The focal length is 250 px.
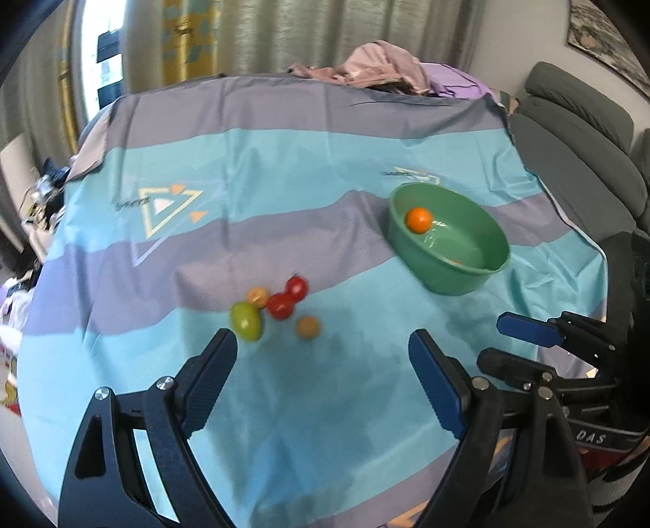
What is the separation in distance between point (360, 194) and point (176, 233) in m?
0.32

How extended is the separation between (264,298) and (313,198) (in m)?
0.24

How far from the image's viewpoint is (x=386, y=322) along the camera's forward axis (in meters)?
0.28

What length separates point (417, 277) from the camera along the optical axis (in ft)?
1.03

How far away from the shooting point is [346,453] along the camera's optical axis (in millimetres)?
170

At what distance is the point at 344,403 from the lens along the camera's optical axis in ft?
0.70

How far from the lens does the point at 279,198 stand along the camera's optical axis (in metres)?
0.42

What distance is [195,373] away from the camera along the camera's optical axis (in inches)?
2.91

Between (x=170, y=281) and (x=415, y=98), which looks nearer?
(x=170, y=281)

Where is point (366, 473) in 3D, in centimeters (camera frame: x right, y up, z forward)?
(3.4, -17.5, 15.3)

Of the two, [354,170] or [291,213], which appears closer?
[291,213]

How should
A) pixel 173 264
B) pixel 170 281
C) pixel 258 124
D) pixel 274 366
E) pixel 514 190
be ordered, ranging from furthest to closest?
pixel 514 190 > pixel 258 124 > pixel 173 264 > pixel 170 281 > pixel 274 366

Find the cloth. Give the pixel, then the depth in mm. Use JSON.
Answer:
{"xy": [284, 182], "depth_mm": 455}

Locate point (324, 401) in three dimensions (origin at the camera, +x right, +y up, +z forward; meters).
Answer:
(-0.001, -0.131, 0.215)

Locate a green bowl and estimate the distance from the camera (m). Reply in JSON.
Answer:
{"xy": [447, 280], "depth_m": 0.288}

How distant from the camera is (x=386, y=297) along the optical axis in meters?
0.29

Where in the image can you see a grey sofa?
(588,142)

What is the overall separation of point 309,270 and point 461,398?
265 millimetres

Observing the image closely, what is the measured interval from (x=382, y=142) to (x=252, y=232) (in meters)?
0.46

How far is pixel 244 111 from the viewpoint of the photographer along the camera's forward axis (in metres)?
0.45

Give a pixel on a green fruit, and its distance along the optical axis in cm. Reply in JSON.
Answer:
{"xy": [245, 320], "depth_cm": 24.1}
